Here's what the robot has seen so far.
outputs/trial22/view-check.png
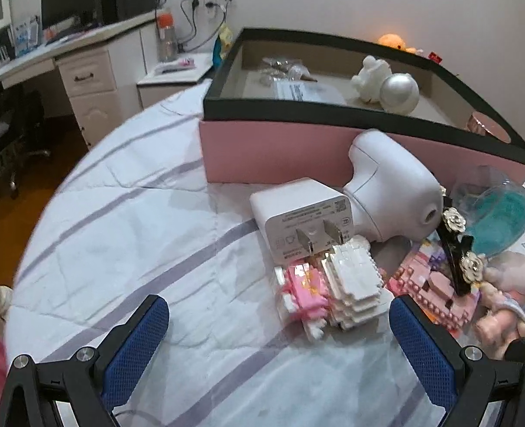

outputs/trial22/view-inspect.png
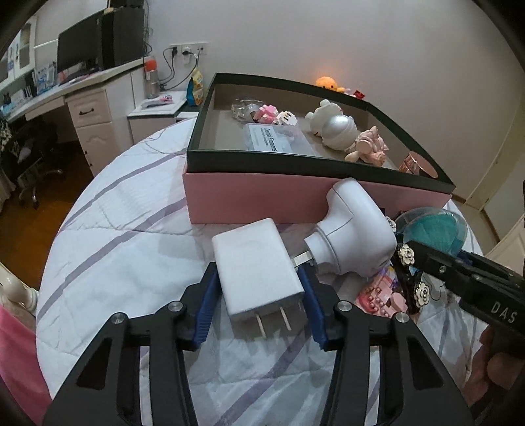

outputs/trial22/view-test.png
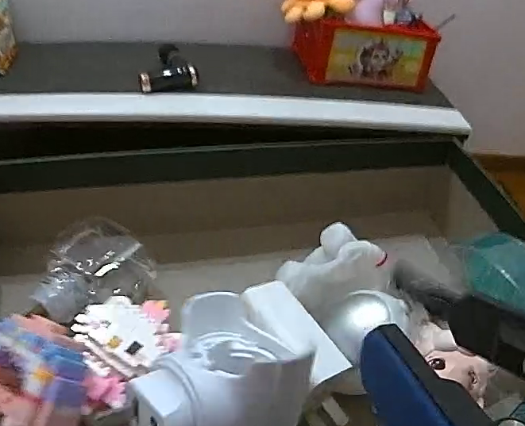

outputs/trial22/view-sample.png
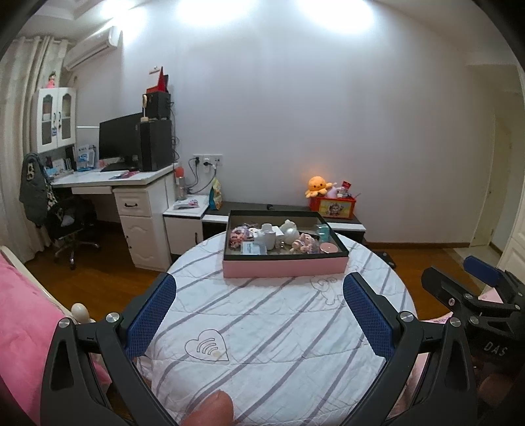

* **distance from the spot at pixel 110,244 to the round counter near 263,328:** 1987 millimetres.
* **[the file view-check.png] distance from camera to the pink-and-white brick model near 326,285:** 107 millimetres.
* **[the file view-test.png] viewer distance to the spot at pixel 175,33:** 1200 millimetres.
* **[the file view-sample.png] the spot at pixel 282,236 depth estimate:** 517 millimetres.
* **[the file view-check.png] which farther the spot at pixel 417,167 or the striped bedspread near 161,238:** The striped bedspread near 161,238.
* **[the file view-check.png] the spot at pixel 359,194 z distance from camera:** 129 millimetres.
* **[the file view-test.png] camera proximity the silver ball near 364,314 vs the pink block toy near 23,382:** The pink block toy.
